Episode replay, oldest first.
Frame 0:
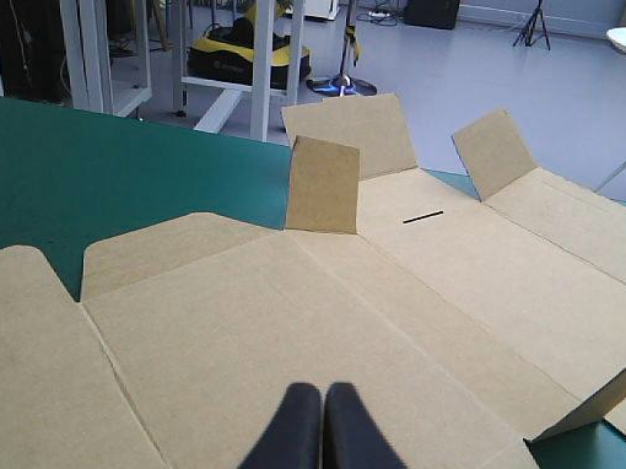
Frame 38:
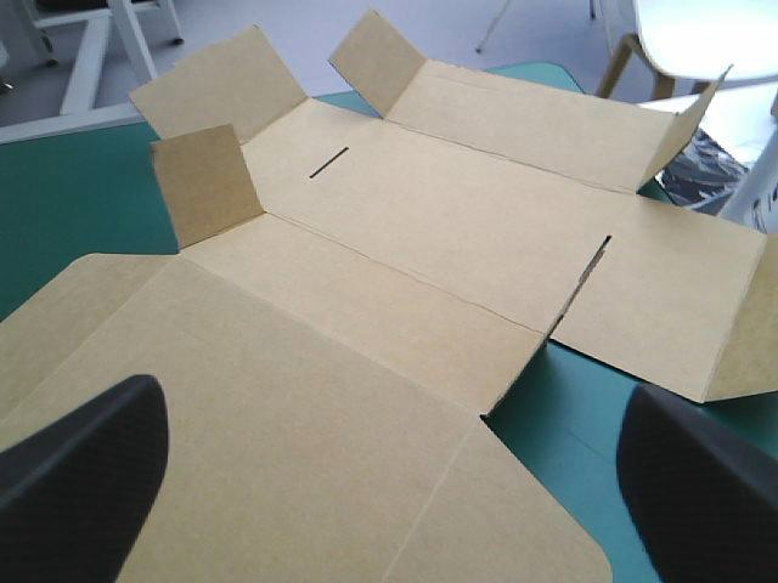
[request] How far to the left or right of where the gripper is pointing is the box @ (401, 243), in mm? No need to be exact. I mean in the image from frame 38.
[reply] right by 10 mm
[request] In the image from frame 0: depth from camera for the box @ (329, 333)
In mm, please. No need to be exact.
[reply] 471 mm
